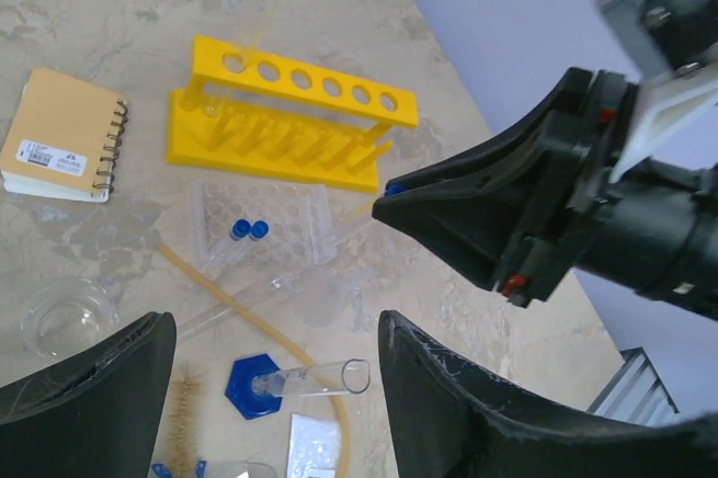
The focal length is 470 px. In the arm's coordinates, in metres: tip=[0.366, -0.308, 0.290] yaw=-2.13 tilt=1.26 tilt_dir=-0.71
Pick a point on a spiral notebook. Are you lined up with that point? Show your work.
Spiral notebook: pixel (61, 135)
Spot straight below the gripper: (145, 390)
Gap right in the image: about -0.096 m
Gap up in the image: about 0.201 m
Image right, in the arm's axes = (cos(yaw), sin(yaw)) = (cos(-2.13), sin(-2.13)) = (-0.531, -0.848)
Image up, in the arm's axes = (-sin(yaw), cos(yaw)) = (0.848, -0.531)
Move = gap right * image right + gap up * image up = -0.096 * (-0.531, -0.848) + 0.201 * (0.848, -0.531) = (0.221, -0.025) m
New position = tip + move = (0.366, -0.308) + (0.221, -0.025) = (0.587, -0.333) m
Length of the move = sqrt(0.221^2 + (-0.025)^2) = 0.222 m
Lined up (within 0.02 m)? 0.222 >= 0.02, so no
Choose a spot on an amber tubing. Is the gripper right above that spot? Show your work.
Amber tubing: pixel (228, 302)
Spot straight below the gripper: (145, 390)
Gap right in the image: about 0.063 m
Gap up in the image: about 0.078 m
Image right, in the arm's axes = (cos(yaw), sin(yaw)) = (cos(-2.13), sin(-2.13)) = (-0.531, -0.848)
Image up, in the arm's axes = (-sin(yaw), cos(yaw)) = (0.848, -0.531)
Move = gap right * image right + gap up * image up = 0.063 * (-0.531, -0.848) + 0.078 * (0.848, -0.531) = (0.033, -0.095) m
New position = tip + move = (0.366, -0.308) + (0.033, -0.095) = (0.399, -0.403) m
Length of the move = sqrt(0.033^2 + (-0.095)^2) = 0.101 m
Lined up (within 0.02 m)? 0.101 >= 0.02, so no
